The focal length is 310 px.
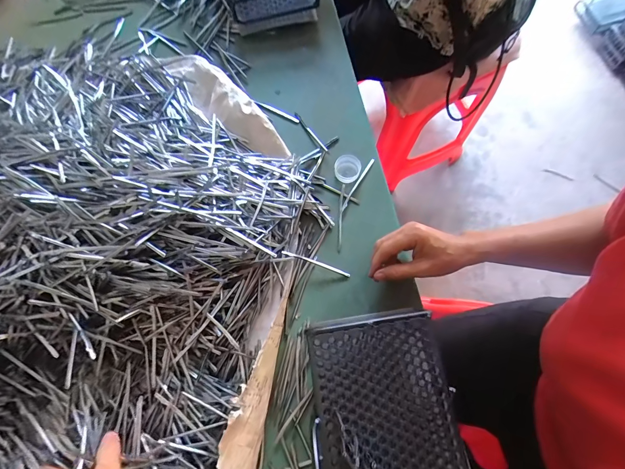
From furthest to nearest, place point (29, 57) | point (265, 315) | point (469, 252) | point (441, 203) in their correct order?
point (441, 203) → point (29, 57) → point (265, 315) → point (469, 252)

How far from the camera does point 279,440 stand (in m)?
0.397

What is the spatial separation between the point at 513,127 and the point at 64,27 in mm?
1432

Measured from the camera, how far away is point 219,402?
380 millimetres

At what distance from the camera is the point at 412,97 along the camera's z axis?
732 mm

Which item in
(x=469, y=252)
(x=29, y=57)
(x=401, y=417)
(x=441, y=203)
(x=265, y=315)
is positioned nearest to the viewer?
(x=401, y=417)

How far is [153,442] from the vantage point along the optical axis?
0.353 m

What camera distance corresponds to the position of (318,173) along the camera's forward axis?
50.7 cm

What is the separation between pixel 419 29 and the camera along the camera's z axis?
62.3cm

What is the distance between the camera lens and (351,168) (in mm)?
492

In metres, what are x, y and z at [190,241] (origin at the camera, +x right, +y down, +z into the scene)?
(-0.156, 0.009, 0.393)

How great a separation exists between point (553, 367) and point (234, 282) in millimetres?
368

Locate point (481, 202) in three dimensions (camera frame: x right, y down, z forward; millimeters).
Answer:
(639, -122, 1161)

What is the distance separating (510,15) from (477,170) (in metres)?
0.647

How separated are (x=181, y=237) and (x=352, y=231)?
24.3 centimetres

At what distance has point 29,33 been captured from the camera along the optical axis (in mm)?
598

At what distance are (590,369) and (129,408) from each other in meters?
0.492

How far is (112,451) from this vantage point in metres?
0.333

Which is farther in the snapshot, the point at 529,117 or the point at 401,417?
the point at 529,117

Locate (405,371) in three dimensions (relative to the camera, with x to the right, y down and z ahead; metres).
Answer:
(0.102, 0.151, 0.336)

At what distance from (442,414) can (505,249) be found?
205mm

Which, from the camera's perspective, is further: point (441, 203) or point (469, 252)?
point (441, 203)

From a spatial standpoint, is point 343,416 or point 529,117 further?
point 529,117
